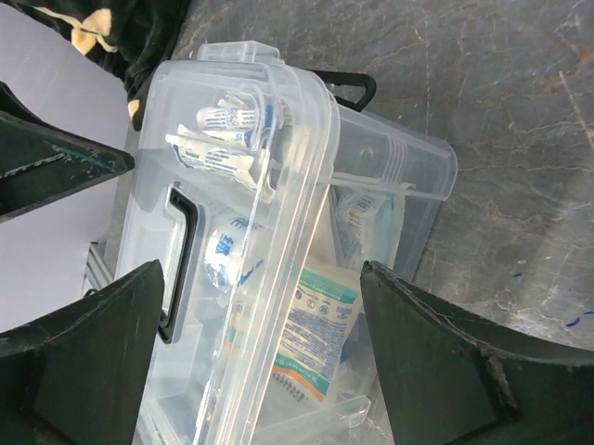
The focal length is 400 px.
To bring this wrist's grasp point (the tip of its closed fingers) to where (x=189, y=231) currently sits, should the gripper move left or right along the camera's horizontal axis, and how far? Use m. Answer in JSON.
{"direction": "left", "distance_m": 0.039}

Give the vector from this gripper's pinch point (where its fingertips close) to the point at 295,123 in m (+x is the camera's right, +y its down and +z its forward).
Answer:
(0.013, -0.058, 0.016)

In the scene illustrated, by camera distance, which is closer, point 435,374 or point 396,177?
point 435,374

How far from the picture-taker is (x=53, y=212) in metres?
0.72

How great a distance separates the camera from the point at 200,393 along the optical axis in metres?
0.19

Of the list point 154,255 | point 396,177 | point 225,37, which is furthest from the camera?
point 225,37

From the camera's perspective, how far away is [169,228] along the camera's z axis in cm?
22.8

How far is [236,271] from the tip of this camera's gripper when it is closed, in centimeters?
3.0

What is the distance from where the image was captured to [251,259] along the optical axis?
17.1 cm

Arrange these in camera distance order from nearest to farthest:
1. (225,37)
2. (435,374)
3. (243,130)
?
(435,374), (243,130), (225,37)

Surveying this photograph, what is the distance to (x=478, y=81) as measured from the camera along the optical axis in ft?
0.79

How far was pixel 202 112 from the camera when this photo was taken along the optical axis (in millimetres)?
223

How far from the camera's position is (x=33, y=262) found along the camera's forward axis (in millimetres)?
732

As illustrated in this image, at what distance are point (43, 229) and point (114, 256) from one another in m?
0.17

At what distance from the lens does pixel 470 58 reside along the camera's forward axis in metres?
0.24

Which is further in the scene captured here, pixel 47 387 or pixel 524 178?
pixel 524 178

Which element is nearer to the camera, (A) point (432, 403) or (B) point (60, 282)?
(A) point (432, 403)

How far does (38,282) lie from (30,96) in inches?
14.06

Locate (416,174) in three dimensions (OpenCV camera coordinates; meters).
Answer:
(0.064, -0.026, 0.223)

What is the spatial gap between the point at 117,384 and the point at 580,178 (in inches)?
8.58

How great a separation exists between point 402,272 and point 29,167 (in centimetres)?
23.8

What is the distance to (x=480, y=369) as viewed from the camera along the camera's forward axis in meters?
0.07

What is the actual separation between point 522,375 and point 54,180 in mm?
250

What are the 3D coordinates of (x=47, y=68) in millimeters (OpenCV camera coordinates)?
(-409, -254, 624)

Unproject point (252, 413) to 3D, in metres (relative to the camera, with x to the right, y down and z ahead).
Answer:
(-0.021, 0.088, 0.183)

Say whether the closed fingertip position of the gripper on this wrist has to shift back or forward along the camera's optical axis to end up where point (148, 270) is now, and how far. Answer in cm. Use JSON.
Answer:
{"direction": "back", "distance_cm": 2.2}

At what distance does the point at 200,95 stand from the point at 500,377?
0.21 m
